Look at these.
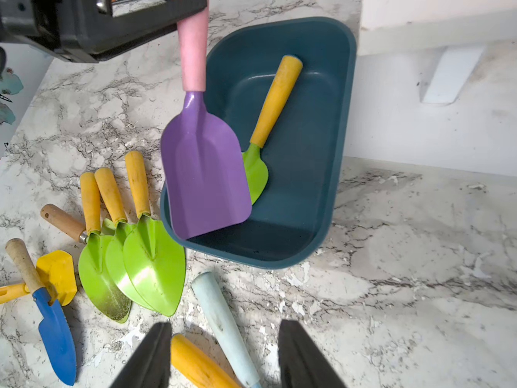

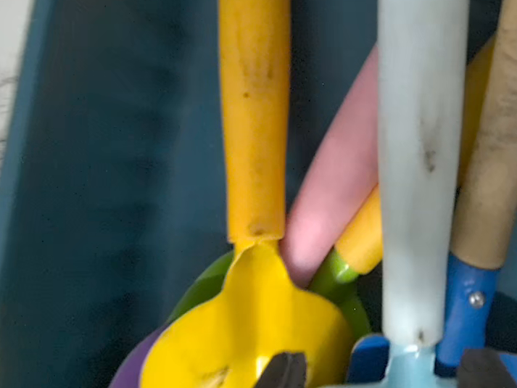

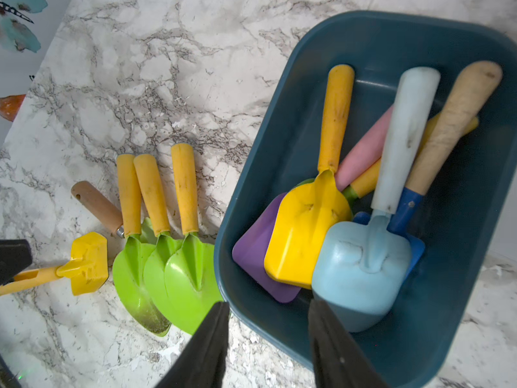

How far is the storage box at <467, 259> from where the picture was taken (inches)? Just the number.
5.1
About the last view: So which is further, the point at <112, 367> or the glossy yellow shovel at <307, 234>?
point at <112, 367>
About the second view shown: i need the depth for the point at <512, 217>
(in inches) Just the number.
5.0
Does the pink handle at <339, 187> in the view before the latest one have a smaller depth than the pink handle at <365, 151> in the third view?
Yes
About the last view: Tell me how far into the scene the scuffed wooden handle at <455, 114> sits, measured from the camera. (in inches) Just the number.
5.8
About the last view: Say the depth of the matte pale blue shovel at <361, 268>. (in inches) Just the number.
6.7
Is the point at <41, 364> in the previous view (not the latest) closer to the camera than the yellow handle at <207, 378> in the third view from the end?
Yes
